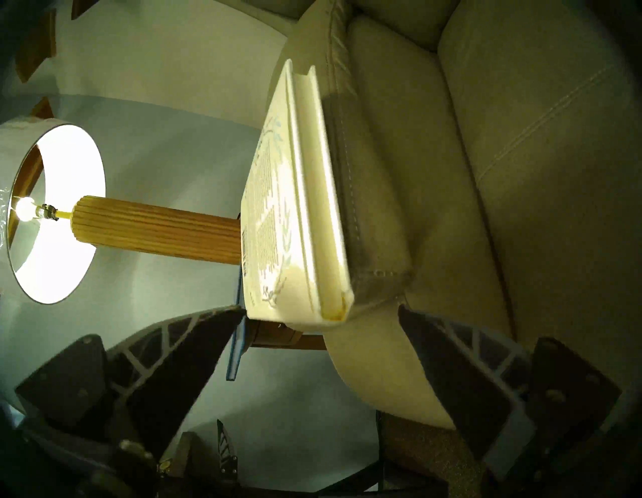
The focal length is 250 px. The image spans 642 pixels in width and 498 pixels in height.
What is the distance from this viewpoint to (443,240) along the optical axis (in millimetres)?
158

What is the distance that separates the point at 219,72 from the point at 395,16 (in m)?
0.959

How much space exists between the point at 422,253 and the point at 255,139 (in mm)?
1303

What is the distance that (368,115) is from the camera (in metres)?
0.178

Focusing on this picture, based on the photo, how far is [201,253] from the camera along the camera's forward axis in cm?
57.8

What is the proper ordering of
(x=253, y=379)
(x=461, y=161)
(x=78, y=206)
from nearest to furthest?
1. (x=461, y=161)
2. (x=78, y=206)
3. (x=253, y=379)

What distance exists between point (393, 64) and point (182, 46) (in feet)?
3.476

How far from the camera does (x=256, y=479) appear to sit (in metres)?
0.705

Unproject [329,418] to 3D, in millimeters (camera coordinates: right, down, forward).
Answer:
(47, 676, 883)

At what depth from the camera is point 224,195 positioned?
3.496 feet

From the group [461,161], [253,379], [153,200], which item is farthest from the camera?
[153,200]

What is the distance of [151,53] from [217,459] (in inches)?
62.43

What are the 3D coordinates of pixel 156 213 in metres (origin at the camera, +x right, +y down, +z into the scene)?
(-0.382, -0.073, 0.545)

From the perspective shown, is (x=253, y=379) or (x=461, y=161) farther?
(x=253, y=379)

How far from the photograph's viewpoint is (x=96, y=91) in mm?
963

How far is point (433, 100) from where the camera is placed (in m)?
0.239

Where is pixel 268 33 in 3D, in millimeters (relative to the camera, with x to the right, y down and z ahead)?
(-183, -794, 807)

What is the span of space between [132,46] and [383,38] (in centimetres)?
116.0

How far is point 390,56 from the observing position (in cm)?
25.2

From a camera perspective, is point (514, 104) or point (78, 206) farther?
point (78, 206)

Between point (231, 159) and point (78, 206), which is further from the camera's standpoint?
point (231, 159)

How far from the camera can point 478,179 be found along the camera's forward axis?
19.6 cm

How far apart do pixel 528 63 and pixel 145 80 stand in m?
1.418
